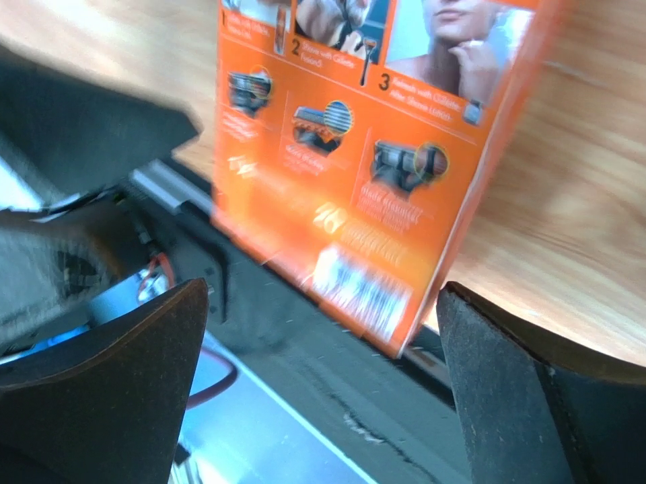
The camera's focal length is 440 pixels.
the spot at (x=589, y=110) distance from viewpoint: 11.3 centimeters
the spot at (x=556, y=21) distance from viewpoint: 10.8 centimeters
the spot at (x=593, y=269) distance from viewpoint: 13.3 centimeters
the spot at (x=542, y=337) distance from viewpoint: 9.4 centimeters
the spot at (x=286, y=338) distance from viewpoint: 28.0 centimeters
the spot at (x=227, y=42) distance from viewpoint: 14.4 centimeters
